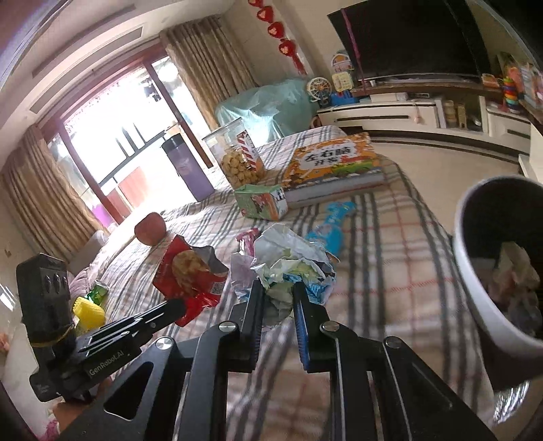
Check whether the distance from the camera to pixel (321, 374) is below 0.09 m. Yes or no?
no
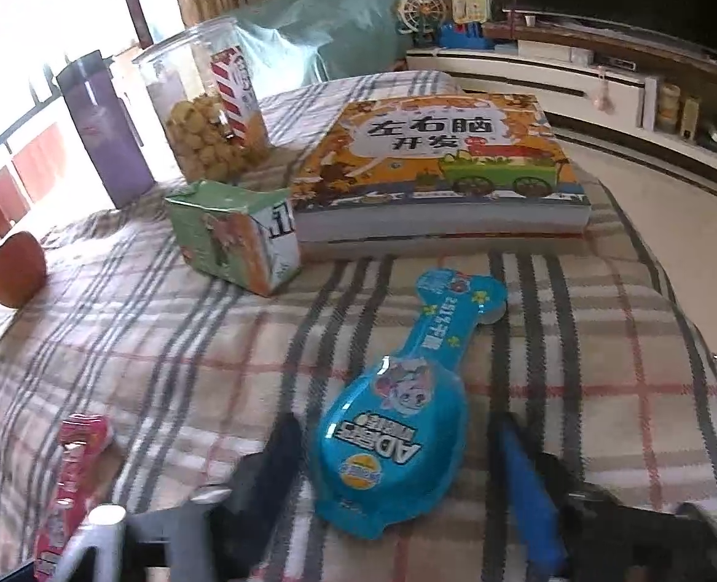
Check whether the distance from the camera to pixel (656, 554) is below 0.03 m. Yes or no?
no
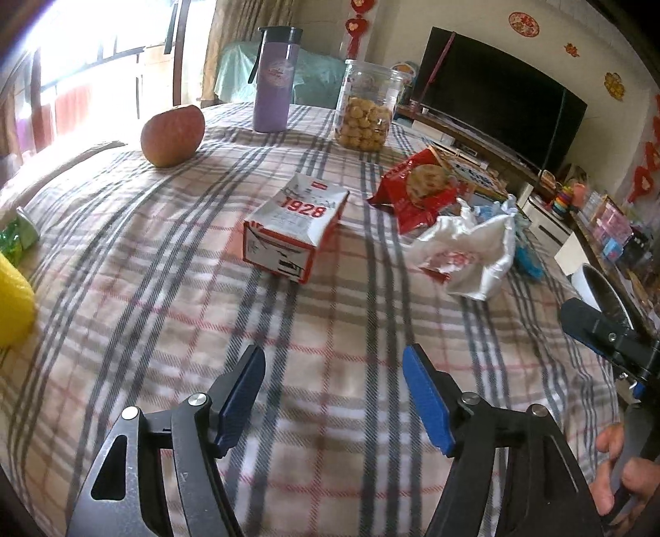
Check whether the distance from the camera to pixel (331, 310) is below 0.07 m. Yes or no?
no
